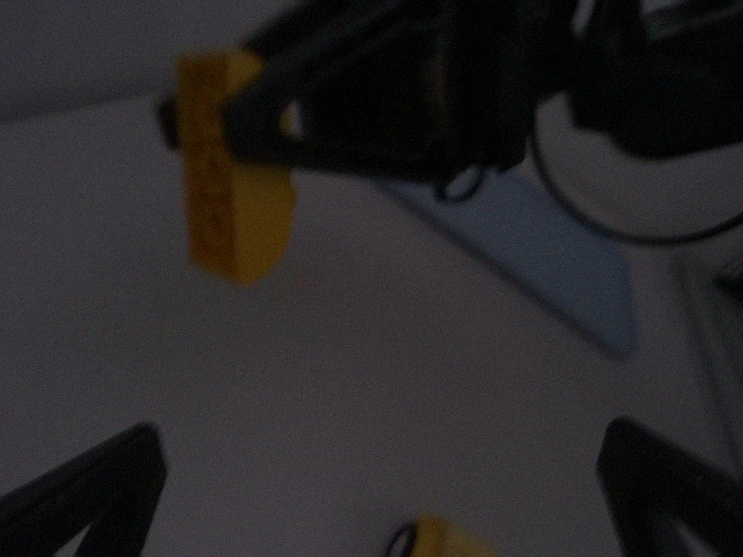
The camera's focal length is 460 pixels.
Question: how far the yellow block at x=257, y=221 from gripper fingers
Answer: Straight-line range from the fingertips to the yellow block at x=257, y=221: 0.077 meters.

